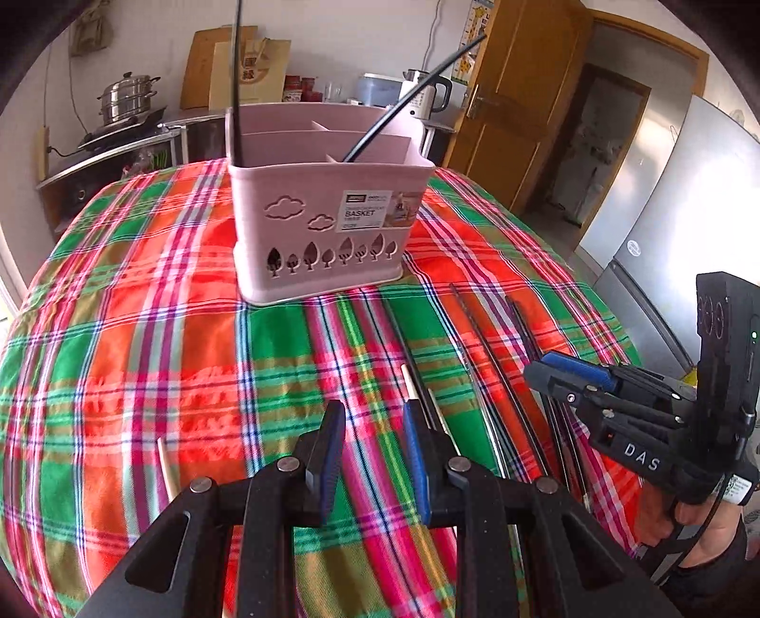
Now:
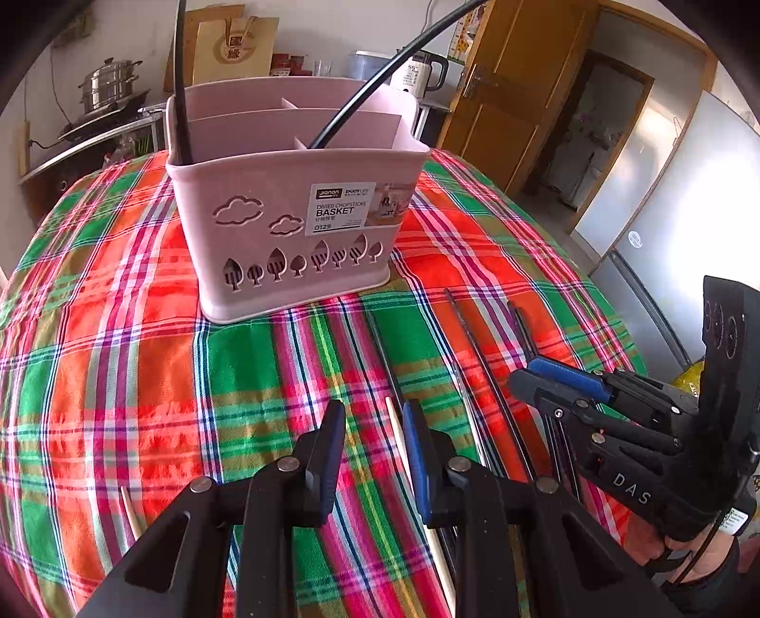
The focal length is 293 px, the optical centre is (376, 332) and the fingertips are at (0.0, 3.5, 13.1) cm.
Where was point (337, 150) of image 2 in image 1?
[364, 164]
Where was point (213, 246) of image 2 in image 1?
[262, 236]
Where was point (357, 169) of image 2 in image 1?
[378, 180]
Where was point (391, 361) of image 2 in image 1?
[405, 337]
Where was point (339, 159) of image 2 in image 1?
[365, 171]
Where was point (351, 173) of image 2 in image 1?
[373, 182]
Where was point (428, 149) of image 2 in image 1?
[434, 166]
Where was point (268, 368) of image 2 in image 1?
[302, 340]
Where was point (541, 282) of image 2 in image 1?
[537, 281]
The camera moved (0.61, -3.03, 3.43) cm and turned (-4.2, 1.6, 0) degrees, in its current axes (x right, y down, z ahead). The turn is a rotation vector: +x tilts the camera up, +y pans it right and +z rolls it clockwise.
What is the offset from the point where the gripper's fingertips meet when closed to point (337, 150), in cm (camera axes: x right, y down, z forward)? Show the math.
In image 1: (364, 164)
Lens distortion: too large to triangulate
Estimated depth ≈ 12.1 cm
Right of the camera ≈ -1.9 cm
Down from the camera ≈ -8.8 cm
Offset = (right, down, depth) − fingertips = (-1.9, -8.8, 12.1) − (0.0, 3.5, 13.1) = (-1.9, -12.3, -1.0) cm
Between the fingers? no
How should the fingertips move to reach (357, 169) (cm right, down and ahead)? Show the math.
In image 1: (378, 180)
Lens distortion: too large to triangulate
Estimated depth ≈ 13.6 cm
Right of the camera ≈ -1.0 cm
Down from the camera ≈ -8.5 cm
Offset = (right, down, depth) − fingertips = (-1.0, -8.5, 13.6) − (0.0, 3.5, 13.1) = (-1.0, -12.0, 0.5) cm
Between the fingers? no
